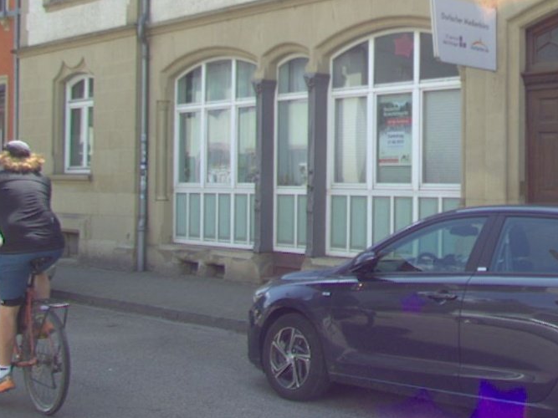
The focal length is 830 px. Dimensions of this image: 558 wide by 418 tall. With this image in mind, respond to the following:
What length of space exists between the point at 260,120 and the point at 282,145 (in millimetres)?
566

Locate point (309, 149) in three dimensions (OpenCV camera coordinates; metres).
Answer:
(0.46, -0.83, 11.87)

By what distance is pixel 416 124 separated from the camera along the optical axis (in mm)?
10659

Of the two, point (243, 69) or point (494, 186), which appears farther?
point (243, 69)

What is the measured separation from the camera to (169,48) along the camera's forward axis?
47.3ft

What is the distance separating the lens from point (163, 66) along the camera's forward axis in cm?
1453

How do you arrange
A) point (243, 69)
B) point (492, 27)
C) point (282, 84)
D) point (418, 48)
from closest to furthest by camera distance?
1. point (492, 27)
2. point (418, 48)
3. point (282, 84)
4. point (243, 69)

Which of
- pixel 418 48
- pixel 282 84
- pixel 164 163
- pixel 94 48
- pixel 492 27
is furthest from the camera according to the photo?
pixel 94 48

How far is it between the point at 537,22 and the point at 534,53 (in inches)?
14.0

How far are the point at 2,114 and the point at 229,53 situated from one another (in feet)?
27.1

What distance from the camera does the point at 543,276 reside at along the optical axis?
467 centimetres

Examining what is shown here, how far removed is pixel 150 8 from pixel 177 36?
103cm

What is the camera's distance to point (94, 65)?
15.8m

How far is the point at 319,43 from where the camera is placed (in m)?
11.7

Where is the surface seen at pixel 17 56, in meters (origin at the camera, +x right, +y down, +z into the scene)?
(-5.27, -3.07, 17.89)

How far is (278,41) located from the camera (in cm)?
1230

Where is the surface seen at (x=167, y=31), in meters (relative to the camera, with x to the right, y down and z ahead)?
(-1.84, -2.92, 14.34)

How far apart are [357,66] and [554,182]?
13.4 feet

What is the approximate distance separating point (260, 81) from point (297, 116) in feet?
2.56

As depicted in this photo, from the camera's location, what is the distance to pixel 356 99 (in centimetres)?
1148

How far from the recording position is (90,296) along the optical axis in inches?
489

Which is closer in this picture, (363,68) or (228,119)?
(363,68)
